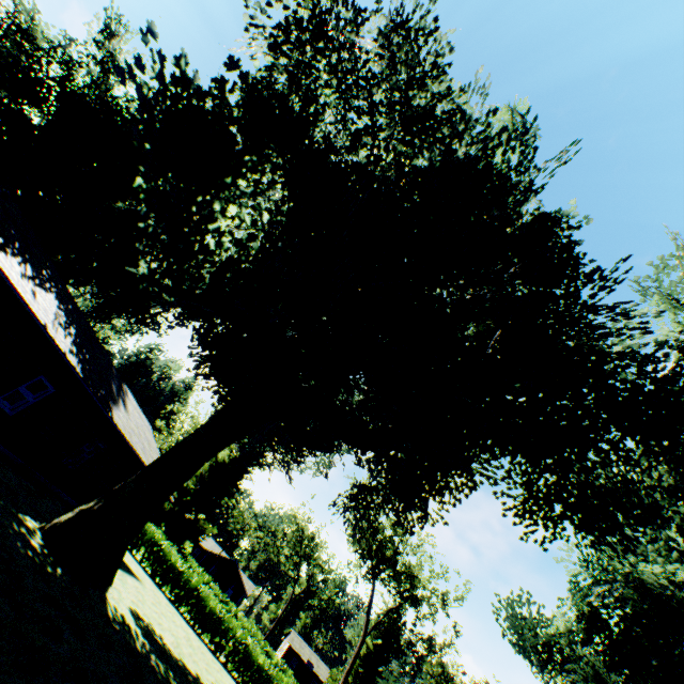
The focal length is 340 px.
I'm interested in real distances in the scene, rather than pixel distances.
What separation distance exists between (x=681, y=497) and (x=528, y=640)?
15293 mm

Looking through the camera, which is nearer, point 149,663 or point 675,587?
point 149,663

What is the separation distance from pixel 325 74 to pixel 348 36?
1486mm

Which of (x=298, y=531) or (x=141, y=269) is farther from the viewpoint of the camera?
(x=298, y=531)

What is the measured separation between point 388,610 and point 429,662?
3826 centimetres

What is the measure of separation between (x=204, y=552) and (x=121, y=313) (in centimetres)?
5837

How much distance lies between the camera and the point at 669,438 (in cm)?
1192

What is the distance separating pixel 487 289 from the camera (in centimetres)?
1252

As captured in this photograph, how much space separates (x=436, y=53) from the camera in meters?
15.7

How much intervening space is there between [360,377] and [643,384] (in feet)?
48.6

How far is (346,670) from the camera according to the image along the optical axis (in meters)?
32.1

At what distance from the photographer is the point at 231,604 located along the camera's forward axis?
43.2 meters

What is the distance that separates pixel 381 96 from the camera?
17.8 metres

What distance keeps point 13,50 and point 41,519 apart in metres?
32.5

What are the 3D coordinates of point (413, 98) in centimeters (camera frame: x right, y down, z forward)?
(333, -1141, 1605)

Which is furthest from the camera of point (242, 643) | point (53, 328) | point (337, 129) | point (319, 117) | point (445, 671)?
point (445, 671)

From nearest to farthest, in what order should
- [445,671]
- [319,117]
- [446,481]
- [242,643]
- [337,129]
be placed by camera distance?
[319,117] < [337,129] < [446,481] < [242,643] < [445,671]

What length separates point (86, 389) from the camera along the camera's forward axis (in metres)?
15.4

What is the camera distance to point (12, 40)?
72.7 feet

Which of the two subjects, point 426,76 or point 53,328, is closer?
point 53,328

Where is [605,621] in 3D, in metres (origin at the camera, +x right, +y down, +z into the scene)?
(15.92, 16.89, 20.67)

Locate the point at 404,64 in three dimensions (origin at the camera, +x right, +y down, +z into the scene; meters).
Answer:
(3.03, -13.46, 16.59)

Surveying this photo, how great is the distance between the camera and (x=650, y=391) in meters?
13.0
